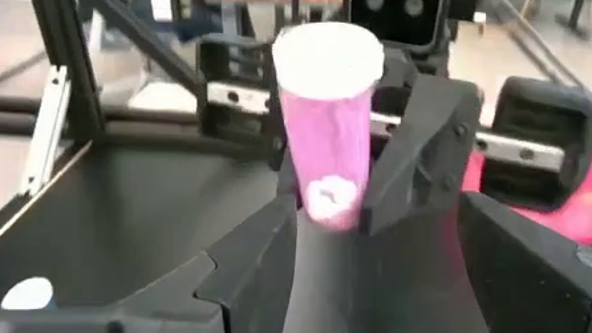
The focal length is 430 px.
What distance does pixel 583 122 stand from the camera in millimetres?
165

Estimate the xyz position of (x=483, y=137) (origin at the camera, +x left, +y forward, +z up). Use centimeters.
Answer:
(-8.3, 18.4, 1.3)

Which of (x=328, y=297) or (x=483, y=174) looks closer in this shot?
(x=483, y=174)

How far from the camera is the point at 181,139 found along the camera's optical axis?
58.5 centimetres

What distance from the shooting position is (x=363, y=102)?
0.103 meters

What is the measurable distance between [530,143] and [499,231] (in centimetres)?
11.7

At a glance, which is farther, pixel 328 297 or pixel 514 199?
pixel 328 297

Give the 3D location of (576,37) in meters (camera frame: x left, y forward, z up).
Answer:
(-2.534, 3.592, 1.159)

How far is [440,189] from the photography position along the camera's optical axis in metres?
0.182

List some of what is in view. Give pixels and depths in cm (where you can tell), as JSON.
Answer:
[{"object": "black tabletop", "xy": [122, 224], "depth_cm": 47.3}, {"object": "pink bin", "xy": [587, 191]}, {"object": "pink vial", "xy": [325, 158], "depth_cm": 11.4}, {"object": "white-capped vial", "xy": [27, 295], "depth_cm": 32.4}]

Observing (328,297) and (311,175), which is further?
(328,297)

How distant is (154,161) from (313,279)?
0.898 feet

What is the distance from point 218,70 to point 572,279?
192mm

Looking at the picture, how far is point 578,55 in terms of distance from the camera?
3220 mm

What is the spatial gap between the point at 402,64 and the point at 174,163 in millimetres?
424

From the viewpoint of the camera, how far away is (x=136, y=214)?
0.487 metres

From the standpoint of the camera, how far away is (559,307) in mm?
64

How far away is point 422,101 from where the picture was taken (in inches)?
6.52
